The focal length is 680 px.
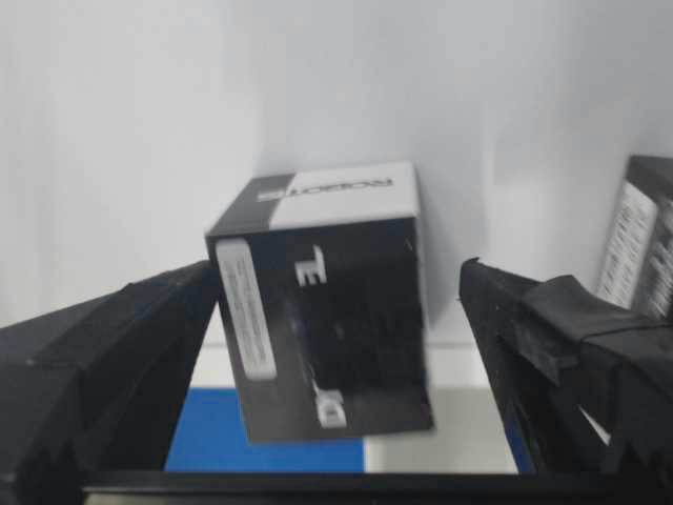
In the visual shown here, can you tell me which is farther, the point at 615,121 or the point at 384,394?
the point at 615,121

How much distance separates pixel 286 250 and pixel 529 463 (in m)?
0.068

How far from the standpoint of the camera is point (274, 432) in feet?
0.571

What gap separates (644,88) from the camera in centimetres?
18.5

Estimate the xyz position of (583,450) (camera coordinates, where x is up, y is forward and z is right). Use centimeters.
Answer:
(-3.4, 12.3, 4.5)

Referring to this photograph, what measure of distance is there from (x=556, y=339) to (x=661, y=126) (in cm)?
11.1

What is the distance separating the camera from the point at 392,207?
15.3cm

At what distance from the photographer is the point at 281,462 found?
334mm

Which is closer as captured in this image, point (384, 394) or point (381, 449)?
point (384, 394)

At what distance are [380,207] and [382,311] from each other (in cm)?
2.4

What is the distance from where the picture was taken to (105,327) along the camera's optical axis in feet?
0.344

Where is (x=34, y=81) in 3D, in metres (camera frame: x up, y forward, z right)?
(0.053, 0.200, -0.087)

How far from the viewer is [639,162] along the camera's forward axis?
0.582 feet

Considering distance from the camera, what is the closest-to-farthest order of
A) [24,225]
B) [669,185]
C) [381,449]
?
[669,185], [24,225], [381,449]

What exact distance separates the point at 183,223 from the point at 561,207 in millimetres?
114

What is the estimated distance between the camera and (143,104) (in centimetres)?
19.9

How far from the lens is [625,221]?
0.181 meters

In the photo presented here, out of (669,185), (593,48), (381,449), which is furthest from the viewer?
(381,449)

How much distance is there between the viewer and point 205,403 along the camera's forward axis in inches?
12.90

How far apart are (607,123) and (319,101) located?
0.080 metres

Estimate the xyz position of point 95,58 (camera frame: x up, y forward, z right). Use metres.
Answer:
(0.058, 0.196, -0.068)

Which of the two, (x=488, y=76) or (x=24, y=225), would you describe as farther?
(x=24, y=225)

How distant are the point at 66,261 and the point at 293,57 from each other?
9.9 cm
